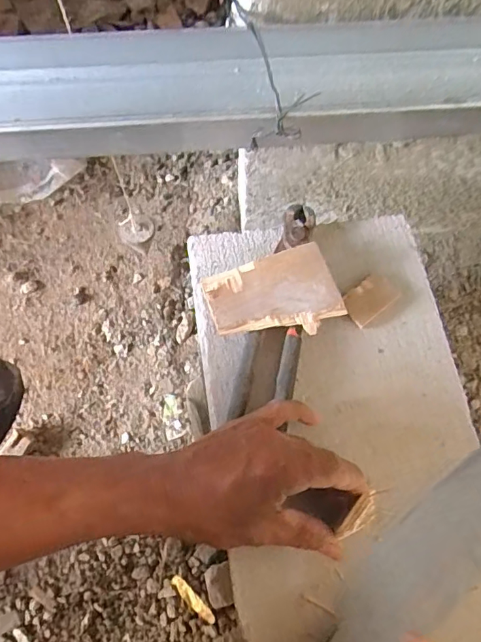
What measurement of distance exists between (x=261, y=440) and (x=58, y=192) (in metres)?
0.559

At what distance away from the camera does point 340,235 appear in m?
0.427

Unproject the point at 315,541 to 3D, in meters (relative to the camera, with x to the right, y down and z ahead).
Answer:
(0.047, 0.136, 0.300)

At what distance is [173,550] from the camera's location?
533 millimetres

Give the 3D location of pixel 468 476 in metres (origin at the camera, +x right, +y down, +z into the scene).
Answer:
(0.167, 0.114, 0.356)

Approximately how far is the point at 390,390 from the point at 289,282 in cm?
11.5

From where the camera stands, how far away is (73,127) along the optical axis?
11.90 inches

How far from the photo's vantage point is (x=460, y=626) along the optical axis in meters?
0.324

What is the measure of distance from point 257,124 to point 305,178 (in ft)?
0.704

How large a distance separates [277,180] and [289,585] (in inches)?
14.93

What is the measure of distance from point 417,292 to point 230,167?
1.164 feet

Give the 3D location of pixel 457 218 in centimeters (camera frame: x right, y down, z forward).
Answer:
(27.3, -13.0, 61.2)

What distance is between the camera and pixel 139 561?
53.5 centimetres

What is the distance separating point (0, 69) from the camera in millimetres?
346

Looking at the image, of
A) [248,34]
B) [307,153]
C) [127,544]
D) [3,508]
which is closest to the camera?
[3,508]

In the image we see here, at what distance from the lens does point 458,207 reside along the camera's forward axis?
592mm

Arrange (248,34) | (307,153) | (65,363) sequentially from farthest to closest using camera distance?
(65,363), (307,153), (248,34)

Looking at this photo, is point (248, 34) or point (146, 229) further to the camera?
point (146, 229)

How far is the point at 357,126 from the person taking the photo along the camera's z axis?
0.324 metres

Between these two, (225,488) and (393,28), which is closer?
(225,488)

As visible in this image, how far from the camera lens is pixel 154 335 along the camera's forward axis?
0.614m

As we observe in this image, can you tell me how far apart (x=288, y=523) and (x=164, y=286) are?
398 millimetres

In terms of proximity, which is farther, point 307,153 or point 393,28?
point 307,153
